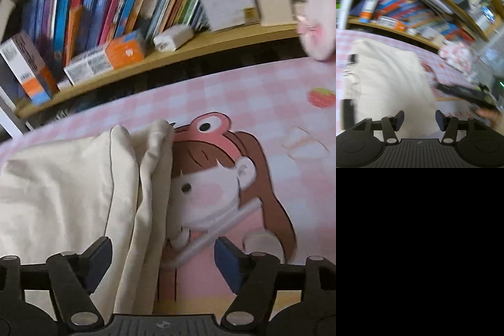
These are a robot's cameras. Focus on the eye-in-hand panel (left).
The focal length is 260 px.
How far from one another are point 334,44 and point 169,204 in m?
0.29

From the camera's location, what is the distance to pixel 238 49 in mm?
379

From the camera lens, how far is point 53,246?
22.4cm

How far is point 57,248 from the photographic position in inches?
8.68

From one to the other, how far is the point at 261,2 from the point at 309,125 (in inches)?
9.05

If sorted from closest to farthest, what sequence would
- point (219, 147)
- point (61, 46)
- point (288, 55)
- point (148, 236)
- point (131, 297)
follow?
point (131, 297), point (148, 236), point (219, 147), point (288, 55), point (61, 46)

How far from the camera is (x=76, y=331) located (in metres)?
0.05

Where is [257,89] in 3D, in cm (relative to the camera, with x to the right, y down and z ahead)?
(11.5, -10.1, 31.5)

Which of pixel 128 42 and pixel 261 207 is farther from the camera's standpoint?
pixel 128 42

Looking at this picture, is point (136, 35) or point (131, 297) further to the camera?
point (136, 35)

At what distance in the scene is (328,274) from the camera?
0.07 metres

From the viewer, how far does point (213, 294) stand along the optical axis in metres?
0.17

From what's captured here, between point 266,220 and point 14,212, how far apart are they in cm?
27.0

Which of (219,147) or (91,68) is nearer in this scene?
(219,147)

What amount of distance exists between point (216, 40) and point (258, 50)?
0.07m

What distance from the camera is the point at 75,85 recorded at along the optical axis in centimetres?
45.1

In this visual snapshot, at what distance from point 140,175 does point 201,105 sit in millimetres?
148

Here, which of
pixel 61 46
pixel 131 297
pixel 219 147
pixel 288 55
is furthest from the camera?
pixel 61 46

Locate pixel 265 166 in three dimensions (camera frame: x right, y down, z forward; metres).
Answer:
(0.089, -0.002, 0.231)

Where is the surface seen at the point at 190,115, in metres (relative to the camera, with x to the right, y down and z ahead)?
(0.028, -0.066, 0.326)

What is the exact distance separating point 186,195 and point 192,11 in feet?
1.06

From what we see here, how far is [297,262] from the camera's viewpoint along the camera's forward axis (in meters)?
0.16

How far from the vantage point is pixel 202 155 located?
0.27m
